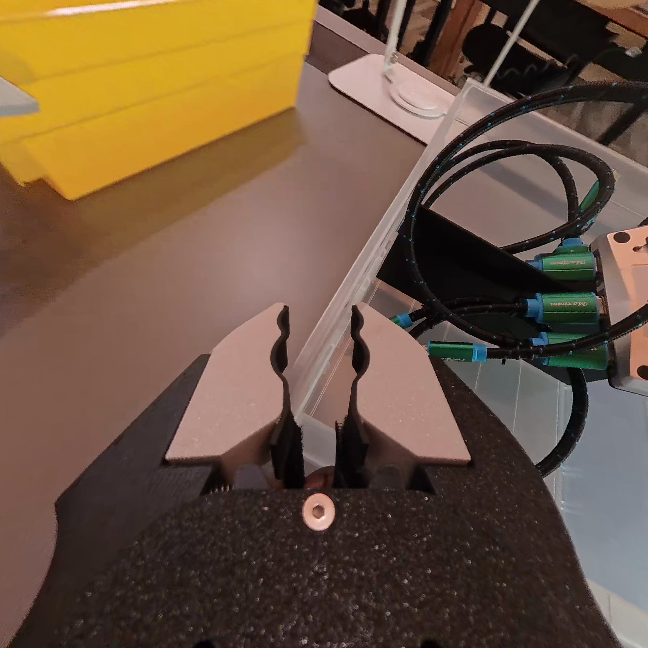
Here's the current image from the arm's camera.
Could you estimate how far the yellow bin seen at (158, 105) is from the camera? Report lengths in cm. 20.4 centimeters
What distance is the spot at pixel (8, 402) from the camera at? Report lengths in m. 0.147 meters
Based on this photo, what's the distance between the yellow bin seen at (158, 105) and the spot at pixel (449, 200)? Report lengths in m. 0.291 meters
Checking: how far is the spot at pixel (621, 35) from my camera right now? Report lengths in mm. 1020 millimeters
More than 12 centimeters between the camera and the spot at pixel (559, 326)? yes
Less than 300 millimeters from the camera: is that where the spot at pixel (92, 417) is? yes
